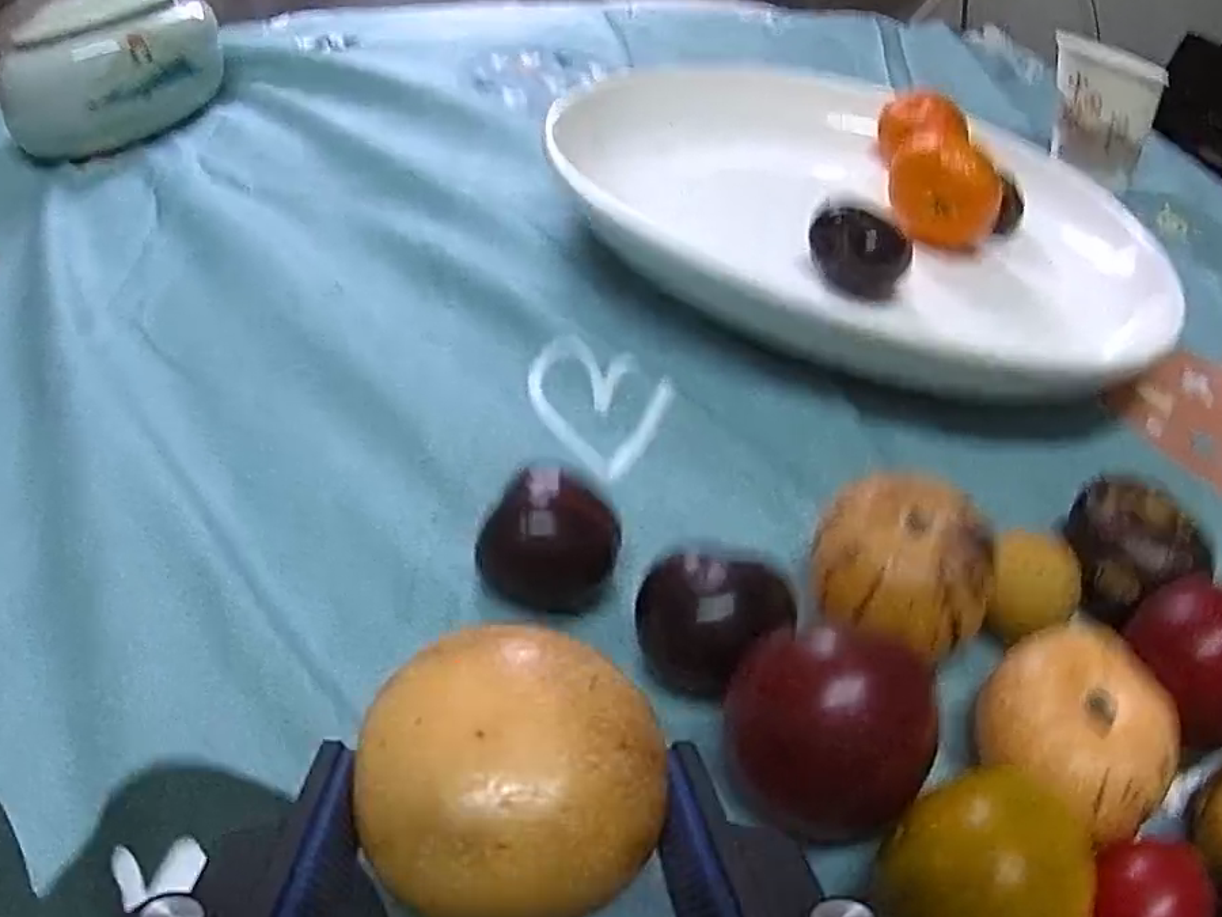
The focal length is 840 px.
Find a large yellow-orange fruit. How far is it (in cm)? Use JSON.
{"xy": [509, 780], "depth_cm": 10.2}
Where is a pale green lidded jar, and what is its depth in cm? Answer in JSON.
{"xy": [112, 67], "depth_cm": 35.1}
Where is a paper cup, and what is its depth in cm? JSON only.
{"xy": [1100, 101], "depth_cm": 32.0}
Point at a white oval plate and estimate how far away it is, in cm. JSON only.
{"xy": [706, 216], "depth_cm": 29.1}
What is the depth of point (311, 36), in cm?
46.8
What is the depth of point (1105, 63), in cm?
30.4
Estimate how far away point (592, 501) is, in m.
0.176
